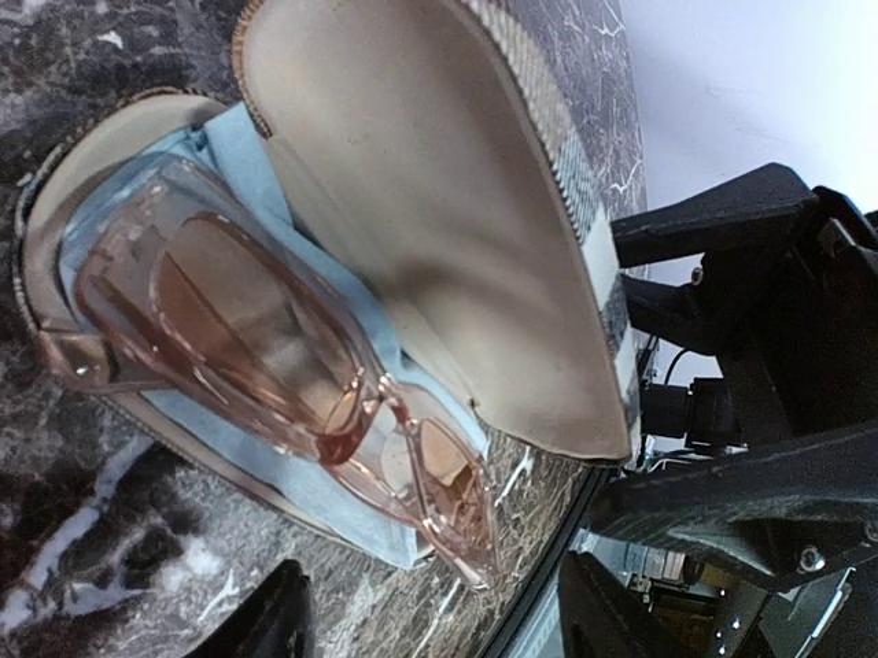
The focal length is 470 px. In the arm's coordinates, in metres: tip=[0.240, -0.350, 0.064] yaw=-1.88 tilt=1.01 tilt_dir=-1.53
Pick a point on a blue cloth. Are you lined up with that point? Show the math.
Blue cloth: pixel (227, 147)
Going straight down, the gripper lands at: (282, 511)
Error right in the image ~ -0.023 m
Error up in the image ~ 0.091 m
Image right, in the arm's axes = (cos(yaw), sin(yaw)) = (cos(-1.88), sin(-1.88)) = (-0.304, -0.953)
Image up, in the arm's axes = (-sin(yaw), cos(yaw)) = (0.953, -0.304)
Move = error right * image right + error up * image up = -0.023 * (-0.304, -0.953) + 0.091 * (0.953, -0.304) = (0.094, -0.006) m
Target = tip + move = (0.240, -0.350) + (0.094, -0.006) = (0.334, -0.356) m
Length of the move = sqrt(0.094**2 + (-0.006)**2) = 0.094 m
Lined up (within 0.02 m)? 0.094 >= 0.02, so no
